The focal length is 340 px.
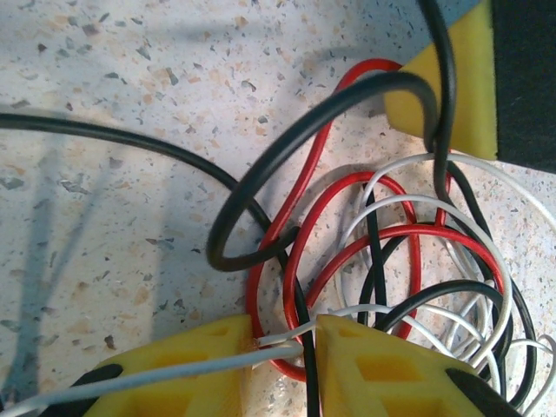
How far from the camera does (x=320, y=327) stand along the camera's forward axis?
83mm

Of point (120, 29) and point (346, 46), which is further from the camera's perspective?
point (346, 46)

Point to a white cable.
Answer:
[278,348]

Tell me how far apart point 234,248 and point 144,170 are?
0.102 ft

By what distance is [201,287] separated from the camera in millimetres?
90

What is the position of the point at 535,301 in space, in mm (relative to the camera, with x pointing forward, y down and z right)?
(157, 44, 121)

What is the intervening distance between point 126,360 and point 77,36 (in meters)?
0.075

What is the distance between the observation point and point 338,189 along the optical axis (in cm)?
10.6

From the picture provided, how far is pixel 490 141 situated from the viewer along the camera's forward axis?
78mm

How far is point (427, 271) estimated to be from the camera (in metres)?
0.127

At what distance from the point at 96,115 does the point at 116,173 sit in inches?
0.58

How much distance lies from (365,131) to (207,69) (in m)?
0.057

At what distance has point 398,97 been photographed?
0.100 meters

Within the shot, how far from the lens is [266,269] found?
0.098 meters

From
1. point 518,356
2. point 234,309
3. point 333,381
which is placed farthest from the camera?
point 518,356

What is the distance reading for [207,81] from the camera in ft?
0.307

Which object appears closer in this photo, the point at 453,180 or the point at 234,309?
the point at 234,309

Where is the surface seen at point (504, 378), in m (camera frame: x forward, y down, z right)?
(0.131, 0.067, 0.088)
